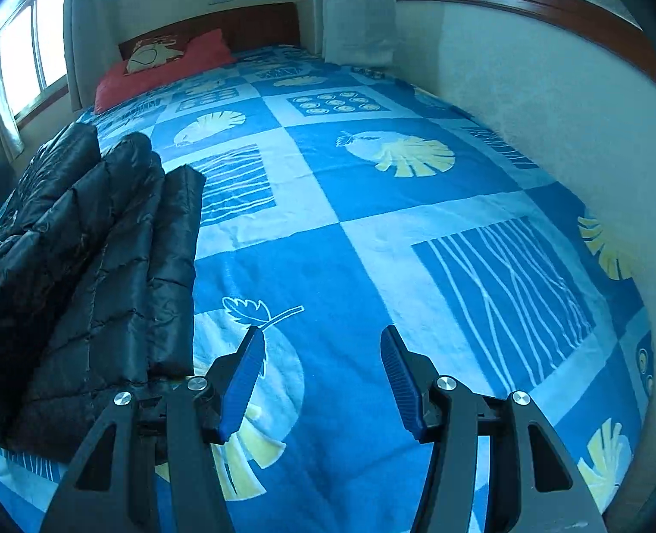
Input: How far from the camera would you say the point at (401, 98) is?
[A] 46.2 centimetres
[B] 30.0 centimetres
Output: A
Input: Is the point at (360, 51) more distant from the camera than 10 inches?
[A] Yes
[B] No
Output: A
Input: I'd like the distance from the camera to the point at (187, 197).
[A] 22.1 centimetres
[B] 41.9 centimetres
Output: A
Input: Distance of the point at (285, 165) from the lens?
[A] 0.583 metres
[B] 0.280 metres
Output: B
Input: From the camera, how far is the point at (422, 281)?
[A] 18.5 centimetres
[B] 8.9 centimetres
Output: A
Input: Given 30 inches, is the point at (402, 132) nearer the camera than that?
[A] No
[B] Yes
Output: B
